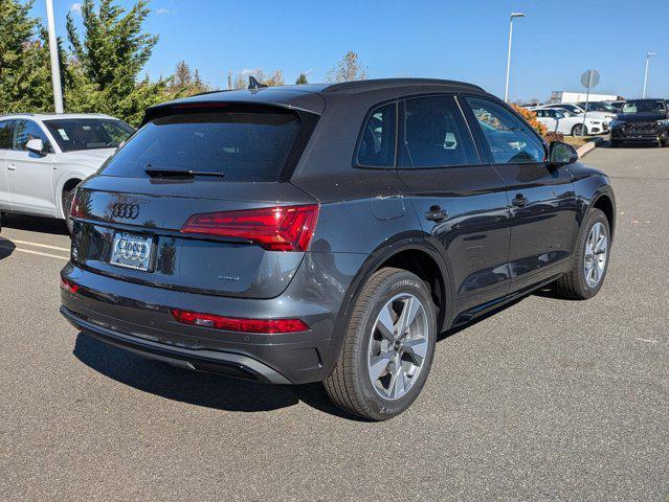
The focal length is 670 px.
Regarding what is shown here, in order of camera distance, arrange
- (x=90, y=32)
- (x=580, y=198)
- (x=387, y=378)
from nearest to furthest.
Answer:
(x=387, y=378) → (x=580, y=198) → (x=90, y=32)

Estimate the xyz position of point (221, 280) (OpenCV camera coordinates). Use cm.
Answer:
(-50, 13, 293)

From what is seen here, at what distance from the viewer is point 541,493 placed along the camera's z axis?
9.16ft

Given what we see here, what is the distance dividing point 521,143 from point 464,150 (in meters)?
0.88

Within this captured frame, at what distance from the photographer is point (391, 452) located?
3.15 m

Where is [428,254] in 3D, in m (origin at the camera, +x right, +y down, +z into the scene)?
(0.51, 0.02, 3.57)

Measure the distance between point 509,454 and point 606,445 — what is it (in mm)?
489

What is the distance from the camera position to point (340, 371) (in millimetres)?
3203

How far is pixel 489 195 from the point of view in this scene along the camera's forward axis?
13.4 feet

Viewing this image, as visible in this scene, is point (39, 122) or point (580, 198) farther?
point (39, 122)

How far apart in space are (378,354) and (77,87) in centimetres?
1514

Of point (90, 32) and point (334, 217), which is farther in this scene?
point (90, 32)

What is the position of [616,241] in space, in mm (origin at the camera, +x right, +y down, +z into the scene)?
(3485, -123, 8242)

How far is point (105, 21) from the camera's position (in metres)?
16.3

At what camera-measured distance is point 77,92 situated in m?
15.9

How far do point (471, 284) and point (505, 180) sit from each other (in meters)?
0.78

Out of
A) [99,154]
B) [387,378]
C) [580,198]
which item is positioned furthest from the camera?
[99,154]

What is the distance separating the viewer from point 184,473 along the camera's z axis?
297 centimetres

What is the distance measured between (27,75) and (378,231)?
50.1 ft

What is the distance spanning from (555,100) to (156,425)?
8337 centimetres

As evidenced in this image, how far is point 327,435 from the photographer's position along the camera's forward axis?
10.9 feet

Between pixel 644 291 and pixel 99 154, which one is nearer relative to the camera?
pixel 644 291

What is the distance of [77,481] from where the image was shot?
2.91m
